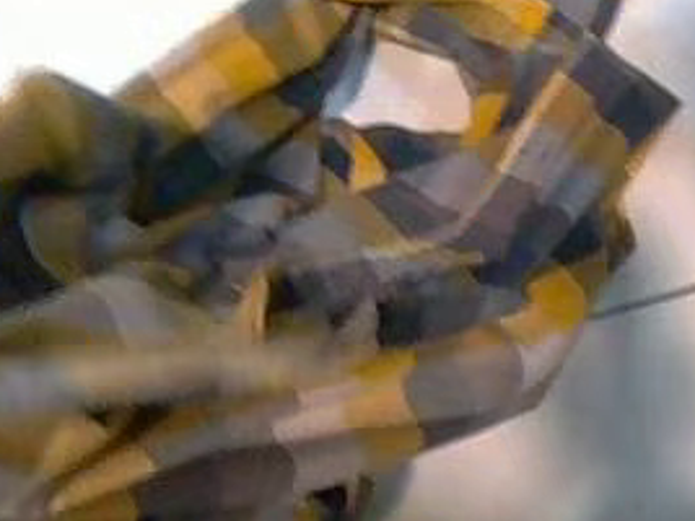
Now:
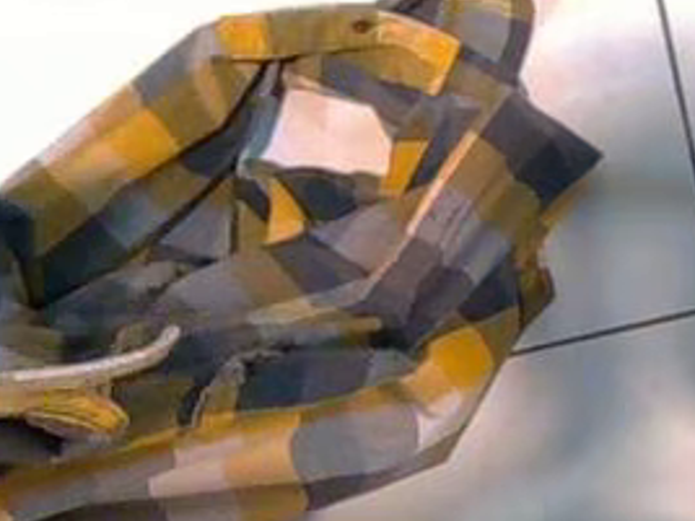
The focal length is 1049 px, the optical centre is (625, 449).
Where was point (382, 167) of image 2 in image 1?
[461, 123]
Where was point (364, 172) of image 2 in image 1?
[441, 130]
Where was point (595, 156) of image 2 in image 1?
[676, 104]
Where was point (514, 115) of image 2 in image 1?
[600, 60]
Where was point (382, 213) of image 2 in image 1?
[469, 158]
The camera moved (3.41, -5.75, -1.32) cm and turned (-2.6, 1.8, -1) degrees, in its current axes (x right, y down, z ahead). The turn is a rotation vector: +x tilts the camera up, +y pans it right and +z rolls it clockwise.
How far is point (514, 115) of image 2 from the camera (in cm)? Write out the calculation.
Match in image 1: (600, 60)
Lens distortion: small
Corrected for the turn = (600, 60) rotated by (2.6, -1.8, 1) degrees = (574, 4)
Disparity in y = 4 - 115 = -111 px
Pixels from centre = 4 - 449 = -445 px
Depth = (focal length × move down - pixels from centre × move ahead) / disparity = (1049 × (-5.75) - (-445) × (-1.32)) / (-111) = (-6031.75 - 587.4) / (-111) = -6619.15 / (-111) = 59.6 cm
